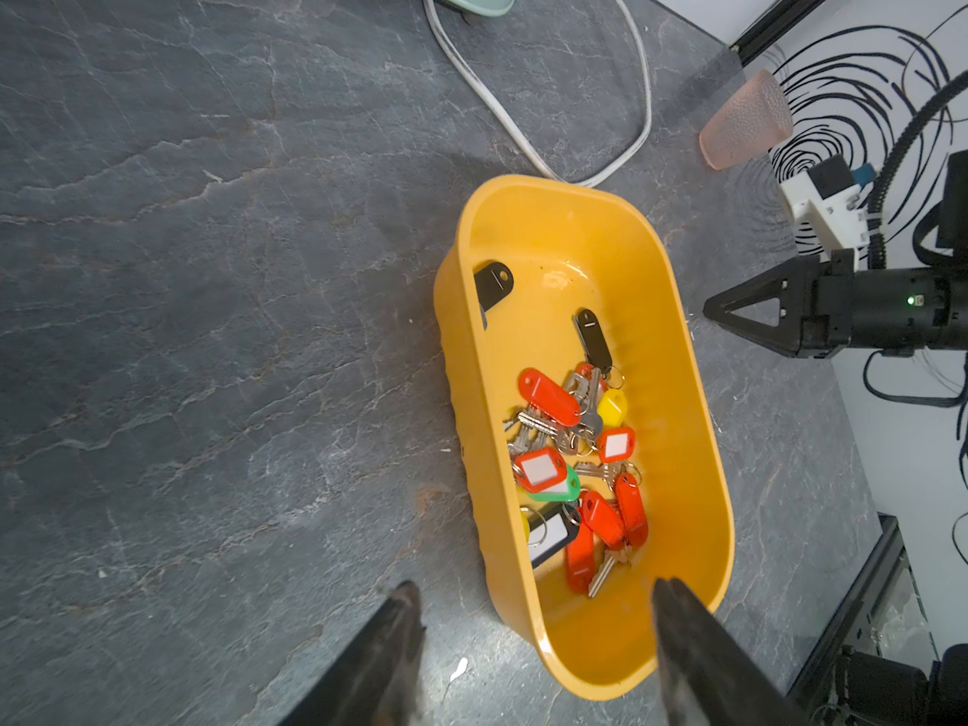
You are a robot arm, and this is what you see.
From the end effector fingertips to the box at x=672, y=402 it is 8.5 inches.
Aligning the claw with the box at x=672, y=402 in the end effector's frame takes 3.7 inches to the right and 2.5 inches down.
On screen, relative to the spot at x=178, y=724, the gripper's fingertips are higher.
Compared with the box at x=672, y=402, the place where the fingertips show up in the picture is lower.
